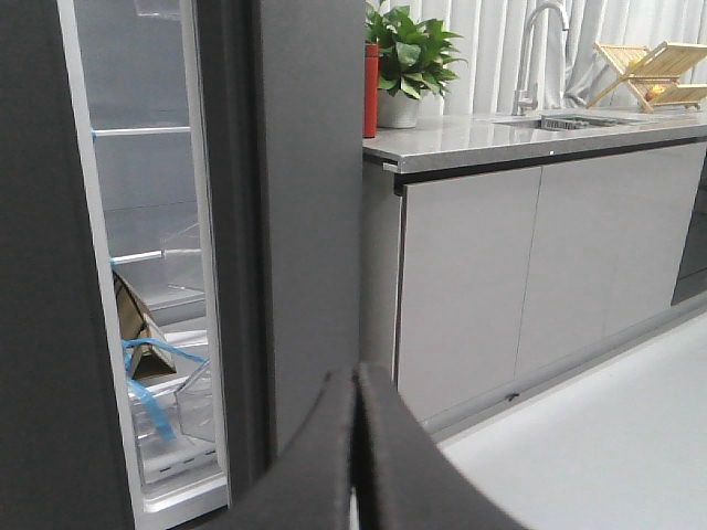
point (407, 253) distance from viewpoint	1231 mm
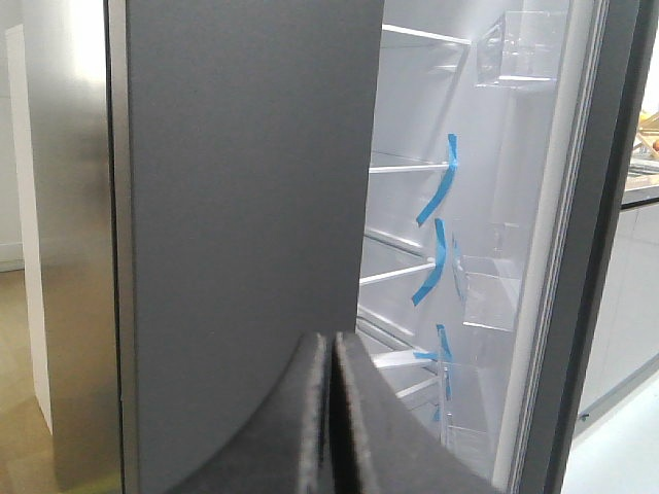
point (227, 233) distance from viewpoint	586 mm
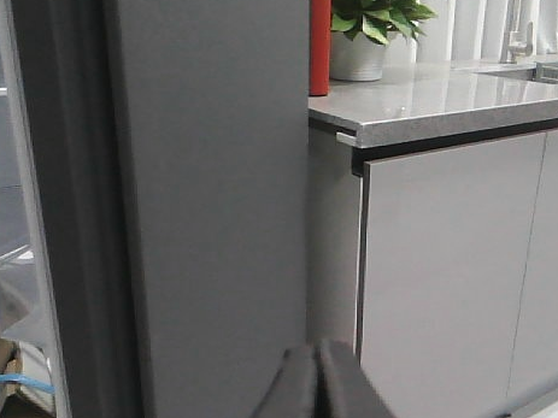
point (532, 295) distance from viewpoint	1353 mm
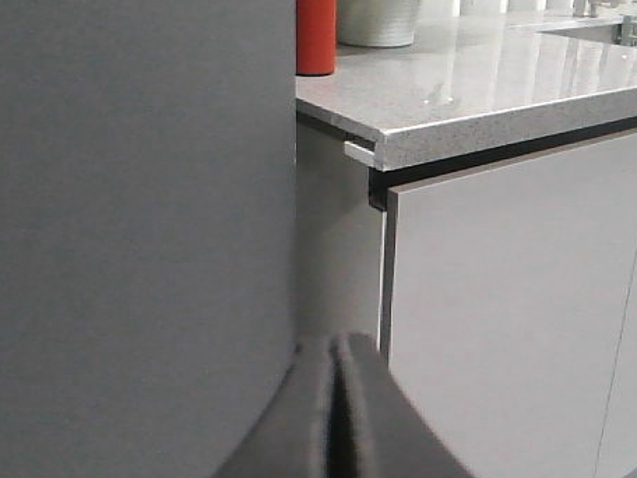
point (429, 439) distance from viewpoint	83 mm
